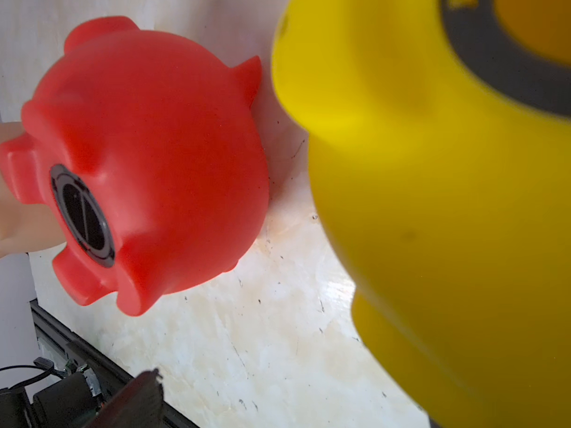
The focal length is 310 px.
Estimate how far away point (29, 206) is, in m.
0.271
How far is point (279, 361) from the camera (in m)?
0.210
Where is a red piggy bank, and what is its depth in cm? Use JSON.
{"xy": [136, 151], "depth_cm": 10.8}
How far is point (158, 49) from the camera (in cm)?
12.3
